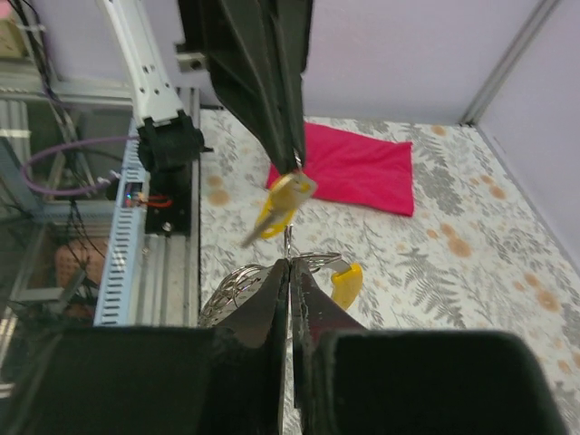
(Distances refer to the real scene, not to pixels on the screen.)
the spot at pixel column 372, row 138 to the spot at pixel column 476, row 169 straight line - 26.1 centimetres
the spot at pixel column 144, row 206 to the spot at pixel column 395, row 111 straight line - 68.0 centimetres
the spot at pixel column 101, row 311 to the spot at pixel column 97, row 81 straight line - 52.8 centimetres
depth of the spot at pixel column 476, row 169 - 82.1 centimetres
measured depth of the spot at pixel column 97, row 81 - 74.5 centimetres
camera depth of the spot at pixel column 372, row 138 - 79.0 centimetres
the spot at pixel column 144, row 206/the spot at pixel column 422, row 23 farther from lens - the spot at pixel column 422, row 23
